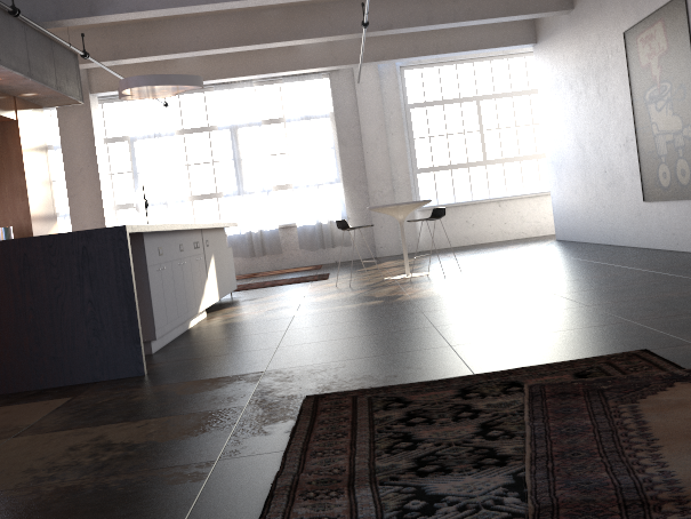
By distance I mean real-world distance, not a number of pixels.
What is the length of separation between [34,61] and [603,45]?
712cm

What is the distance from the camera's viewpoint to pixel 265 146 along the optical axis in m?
20.2

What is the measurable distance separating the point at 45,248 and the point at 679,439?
4.59m

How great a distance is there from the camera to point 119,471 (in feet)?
12.6

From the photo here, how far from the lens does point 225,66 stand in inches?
685

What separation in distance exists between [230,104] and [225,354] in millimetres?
13698

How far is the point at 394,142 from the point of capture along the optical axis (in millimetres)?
20184

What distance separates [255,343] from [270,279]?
931cm

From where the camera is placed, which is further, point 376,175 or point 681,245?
point 376,175

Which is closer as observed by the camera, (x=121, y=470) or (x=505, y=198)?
(x=121, y=470)

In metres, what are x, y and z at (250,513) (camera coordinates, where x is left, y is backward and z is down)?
(0.27, -3.02, 0.74)

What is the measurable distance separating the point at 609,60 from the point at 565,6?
1.87m

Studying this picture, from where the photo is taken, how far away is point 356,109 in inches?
793

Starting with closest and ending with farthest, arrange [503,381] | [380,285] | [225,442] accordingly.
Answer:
[225,442]
[503,381]
[380,285]

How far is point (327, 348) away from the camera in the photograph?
6689 mm

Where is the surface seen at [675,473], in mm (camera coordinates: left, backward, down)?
(-891, -2691, 579)

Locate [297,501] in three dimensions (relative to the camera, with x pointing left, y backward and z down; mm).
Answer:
(135, -2955, 695)

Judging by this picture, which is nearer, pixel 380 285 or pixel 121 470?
pixel 121 470

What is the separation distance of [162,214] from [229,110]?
2424 mm

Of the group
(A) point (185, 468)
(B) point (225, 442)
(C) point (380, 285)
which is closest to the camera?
(A) point (185, 468)

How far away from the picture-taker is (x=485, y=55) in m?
20.3

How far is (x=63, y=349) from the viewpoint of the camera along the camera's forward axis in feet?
21.5

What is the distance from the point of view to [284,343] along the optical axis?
23.9 feet
